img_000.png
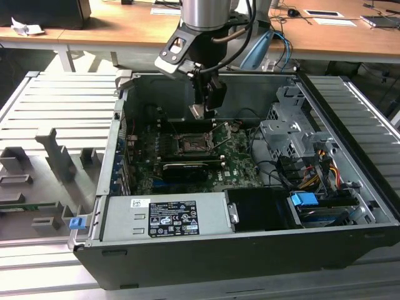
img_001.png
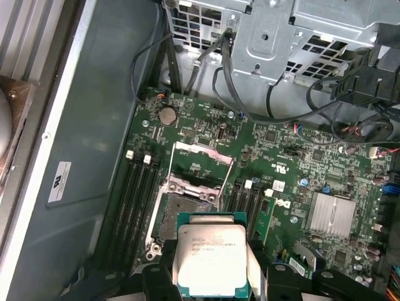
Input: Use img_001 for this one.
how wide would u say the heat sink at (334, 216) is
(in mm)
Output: 47 mm.
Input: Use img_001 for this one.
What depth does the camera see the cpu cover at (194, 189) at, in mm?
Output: 279 mm.
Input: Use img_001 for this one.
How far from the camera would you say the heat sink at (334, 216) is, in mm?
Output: 273 mm.
